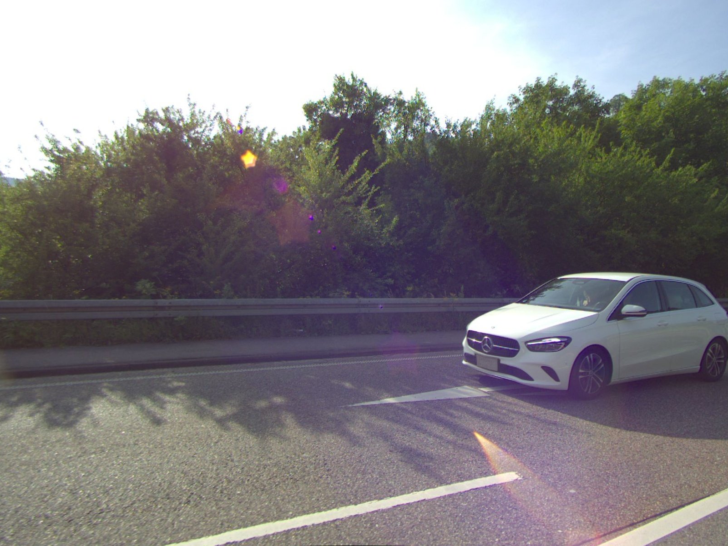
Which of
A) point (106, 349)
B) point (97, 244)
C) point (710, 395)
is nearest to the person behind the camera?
point (710, 395)

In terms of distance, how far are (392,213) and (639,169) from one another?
9.06 metres

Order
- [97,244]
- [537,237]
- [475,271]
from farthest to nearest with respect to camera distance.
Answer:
[537,237] → [475,271] → [97,244]

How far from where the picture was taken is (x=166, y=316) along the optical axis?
800cm

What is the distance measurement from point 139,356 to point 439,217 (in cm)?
876

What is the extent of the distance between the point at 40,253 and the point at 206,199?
3.28m

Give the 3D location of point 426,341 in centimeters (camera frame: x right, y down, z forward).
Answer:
(118, 126, 848)

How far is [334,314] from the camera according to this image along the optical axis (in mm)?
9815

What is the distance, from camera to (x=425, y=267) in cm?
1428

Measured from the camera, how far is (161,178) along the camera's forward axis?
9.95 meters

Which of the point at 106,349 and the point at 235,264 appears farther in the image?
the point at 235,264

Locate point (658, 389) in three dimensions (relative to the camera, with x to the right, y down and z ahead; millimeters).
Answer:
(3910, 1491, 5992)

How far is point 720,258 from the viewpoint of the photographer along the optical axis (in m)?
17.7

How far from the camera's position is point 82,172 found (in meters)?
9.04

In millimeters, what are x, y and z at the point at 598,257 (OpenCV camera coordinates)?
(7769, -500, 14956)

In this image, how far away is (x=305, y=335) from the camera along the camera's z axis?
8.81 meters

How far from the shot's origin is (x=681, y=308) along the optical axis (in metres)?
6.42

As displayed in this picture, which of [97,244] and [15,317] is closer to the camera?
[15,317]

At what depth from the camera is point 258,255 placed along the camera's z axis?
996 cm

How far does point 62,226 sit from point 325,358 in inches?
251

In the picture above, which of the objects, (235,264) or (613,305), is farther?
(235,264)

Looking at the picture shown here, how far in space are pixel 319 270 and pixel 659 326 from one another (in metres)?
6.64

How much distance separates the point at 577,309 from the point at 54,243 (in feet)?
33.0
